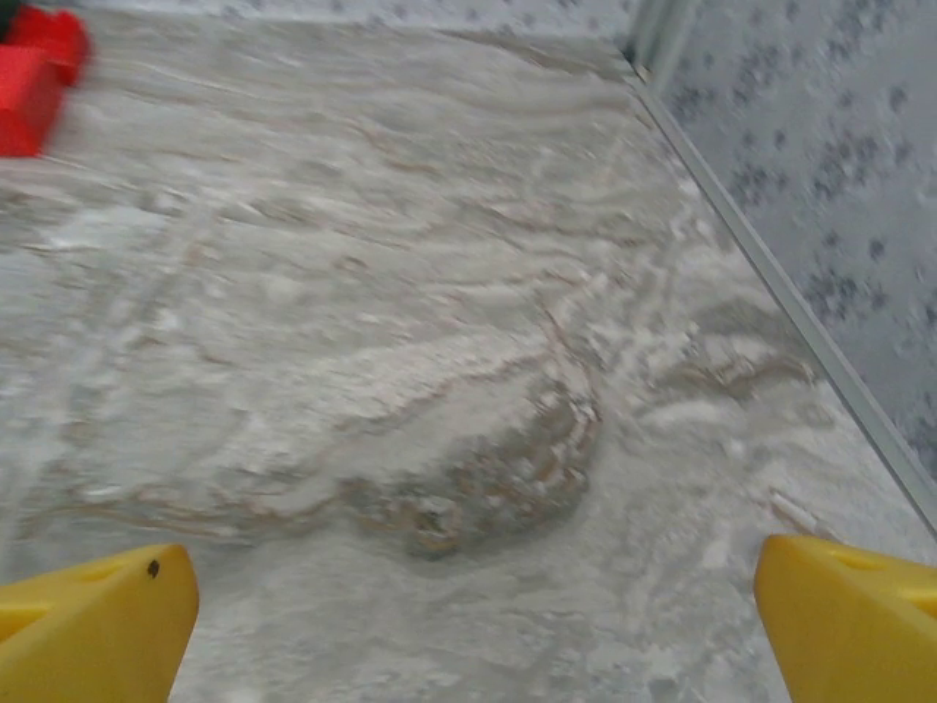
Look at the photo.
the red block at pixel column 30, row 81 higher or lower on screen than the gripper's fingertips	higher
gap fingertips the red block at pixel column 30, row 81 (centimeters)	35
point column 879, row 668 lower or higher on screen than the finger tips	lower
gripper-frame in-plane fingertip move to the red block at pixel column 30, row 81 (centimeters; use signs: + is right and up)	-23, 7
